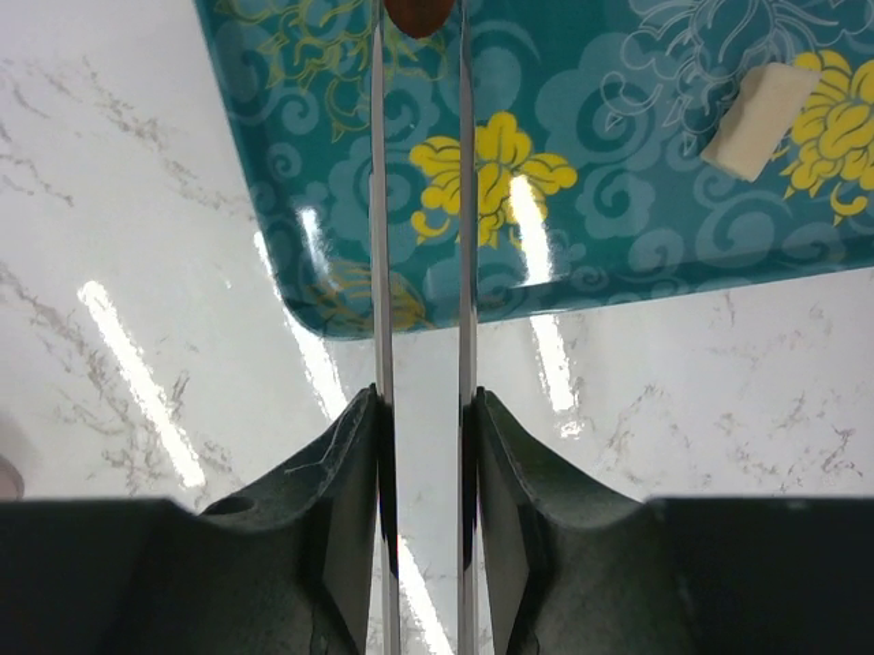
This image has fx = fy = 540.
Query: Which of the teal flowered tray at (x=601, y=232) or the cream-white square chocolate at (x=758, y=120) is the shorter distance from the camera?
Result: I'd say the cream-white square chocolate.
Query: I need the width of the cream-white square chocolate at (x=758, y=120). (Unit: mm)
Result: It measures about 20 mm.
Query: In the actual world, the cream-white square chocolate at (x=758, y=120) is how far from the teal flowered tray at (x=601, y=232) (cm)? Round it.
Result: 6 cm or so.
